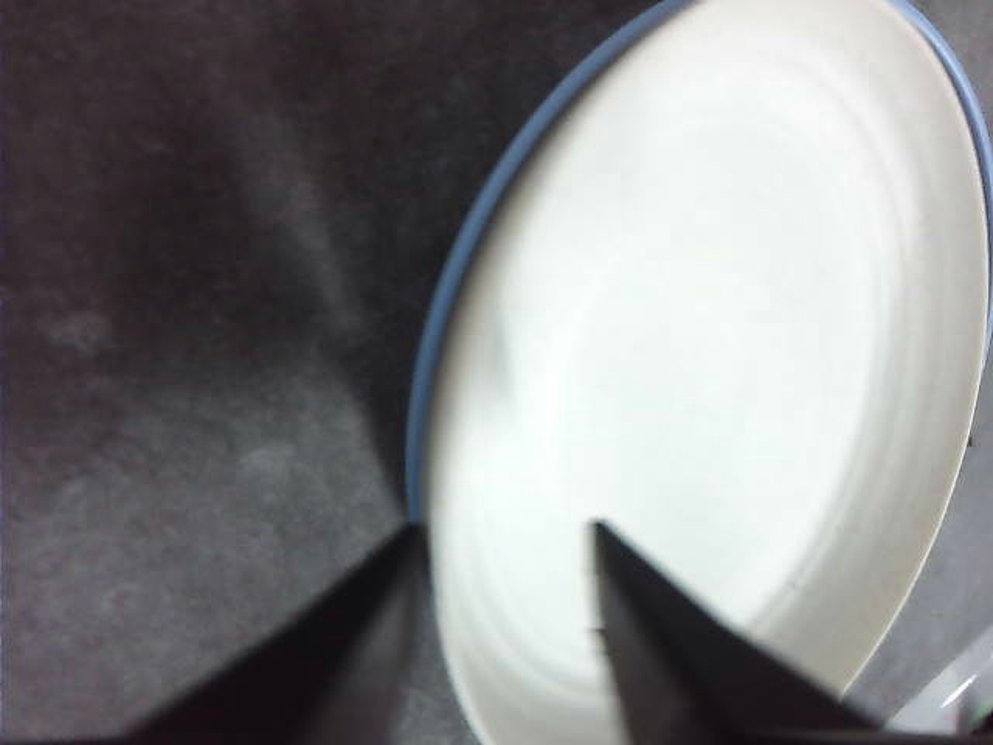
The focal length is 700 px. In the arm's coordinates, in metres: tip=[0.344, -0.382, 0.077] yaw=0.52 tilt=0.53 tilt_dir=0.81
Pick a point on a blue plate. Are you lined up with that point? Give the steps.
Blue plate: at (450, 294)
Spot straight below the gripper: (448, 491)
Error right in the picture ≈ 0.004 m
Error up in the picture ≈ 0.040 m
Picture right, in the arm's axes = (cos(yaw), sin(yaw)) = (cos(0.52), sin(0.52)) = (0.868, 0.497)
Picture up, in the arm's axes = (-sin(yaw), cos(yaw)) = (-0.497, 0.868)
Move = error right × picture right + error up × picture up = 0.004 × (0.868, 0.497) + 0.040 × (-0.497, 0.868) = (-0.016, 0.037) m
Goal = tip + move = (0.344, -0.382) + (-0.016, 0.037) = (0.328, -0.345) m
Distance to move = √((-0.016)² + 0.037²) = 0.040 m
Lined up (within 0.02 m)? 0.040 ≥ 0.02, so no
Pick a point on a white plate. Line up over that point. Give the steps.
White plate: at (712, 357)
Spot straight below the gripper: (448, 491)
Error right in the picture ≈ 0.078 m
Error up in the picture ≈ 0.019 m
Picture right, in the arm's axes = (cos(yaw), sin(yaw)) = (cos(0.52), sin(0.52)) = (0.868, 0.497)
Picture up, in the arm's axes = (-sin(yaw), cos(yaw)) = (-0.497, 0.868)
Move = error right × picture right + error up × picture up = 0.078 × (0.868, 0.497) + 0.019 × (-0.497, 0.868) = (0.058, 0.055) m
Goal = tip + move = (0.344, -0.382) + (0.058, 0.055) = (0.402, -0.327) m
Distance to move = √(0.058² + 0.055²) = 0.080 m
Already lined up (within 0.02 m)? 0.080 ≥ 0.02, so no
